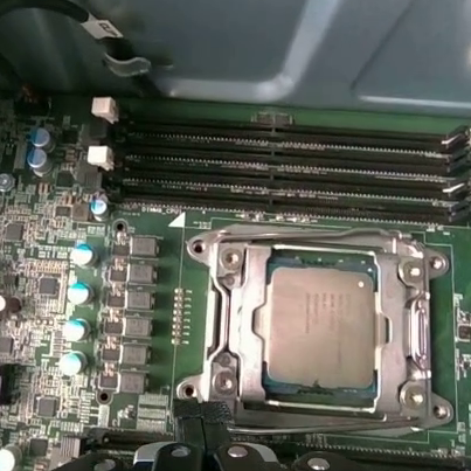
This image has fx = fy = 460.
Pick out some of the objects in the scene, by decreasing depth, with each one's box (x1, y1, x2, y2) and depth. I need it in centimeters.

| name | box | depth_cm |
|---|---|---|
| black memory slot | [122, 144, 446, 175] | 18.8 |
| black memory slot | [122, 160, 469, 201] | 18.7 |
| blue-topped capacitor | [29, 127, 55, 153] | 18.7 |
| black memory slot | [125, 120, 467, 154] | 18.6 |
| black memory slot | [123, 178, 456, 213] | 18.5 |
| blue-topped capacitor | [27, 148, 51, 176] | 18.5 |
| blue-topped capacitor | [90, 194, 110, 221] | 18.1 |
| blue-topped capacitor | [70, 243, 97, 268] | 17.8 |
| blue-topped capacitor | [67, 282, 92, 305] | 17.6 |
| blue-topped capacitor | [62, 319, 90, 342] | 17.3 |
| blue-topped capacitor | [58, 352, 86, 376] | 17.1 |

